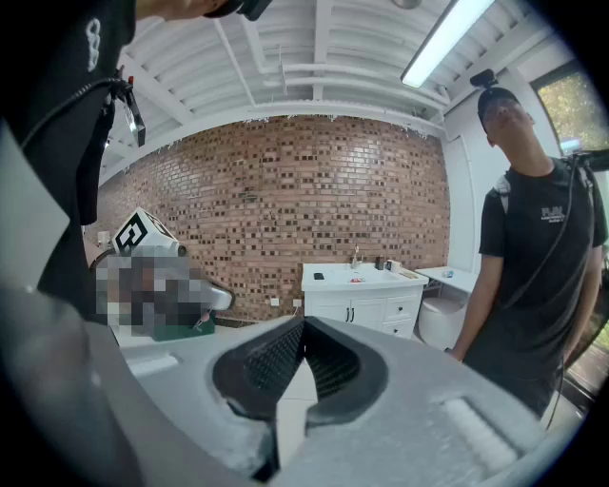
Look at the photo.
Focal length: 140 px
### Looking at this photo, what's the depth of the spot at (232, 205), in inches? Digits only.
54.1

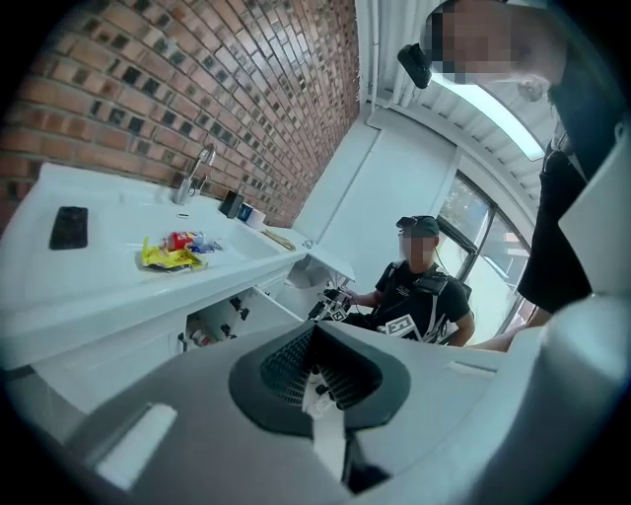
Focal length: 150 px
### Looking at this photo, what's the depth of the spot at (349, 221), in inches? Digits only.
64.6

